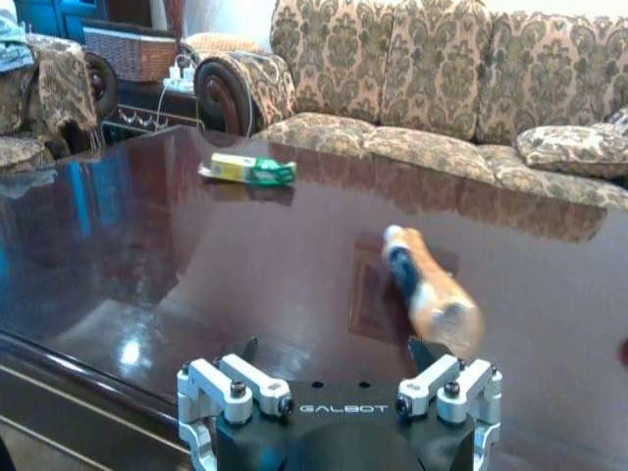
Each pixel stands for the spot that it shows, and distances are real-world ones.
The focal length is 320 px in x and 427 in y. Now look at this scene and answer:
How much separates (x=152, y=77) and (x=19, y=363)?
1.839m

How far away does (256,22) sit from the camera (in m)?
2.323

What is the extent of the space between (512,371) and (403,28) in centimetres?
178.4

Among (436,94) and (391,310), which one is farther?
(436,94)

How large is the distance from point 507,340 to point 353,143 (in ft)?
3.809

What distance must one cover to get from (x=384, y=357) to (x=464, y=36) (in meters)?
1.800

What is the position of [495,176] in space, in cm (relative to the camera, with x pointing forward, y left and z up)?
(134.0, -75.5, 20.6)

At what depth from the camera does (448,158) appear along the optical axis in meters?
1.349

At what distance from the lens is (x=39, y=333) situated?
36.2cm

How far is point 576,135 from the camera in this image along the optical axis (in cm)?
136.5

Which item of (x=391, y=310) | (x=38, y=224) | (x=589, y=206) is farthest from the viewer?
(x=589, y=206)

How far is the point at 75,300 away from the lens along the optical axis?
0.407 metres

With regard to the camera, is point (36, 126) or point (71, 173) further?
point (36, 126)

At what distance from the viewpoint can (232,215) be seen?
62.9 centimetres

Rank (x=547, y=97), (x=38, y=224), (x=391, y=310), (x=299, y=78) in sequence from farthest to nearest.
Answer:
(x=299, y=78) → (x=547, y=97) → (x=38, y=224) → (x=391, y=310)

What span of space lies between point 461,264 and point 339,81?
5.149ft

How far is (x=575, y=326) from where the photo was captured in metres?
0.454

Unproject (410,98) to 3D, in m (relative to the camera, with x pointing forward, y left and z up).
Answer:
(1.835, -0.542, 0.618)

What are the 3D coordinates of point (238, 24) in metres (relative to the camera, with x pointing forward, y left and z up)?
(2.362, 0.584, 1.214)

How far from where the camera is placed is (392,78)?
1.856 meters

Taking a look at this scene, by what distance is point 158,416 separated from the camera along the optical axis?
1.001ft

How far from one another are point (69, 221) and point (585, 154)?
171.0cm

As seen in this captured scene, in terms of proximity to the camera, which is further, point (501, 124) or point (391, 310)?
point (501, 124)
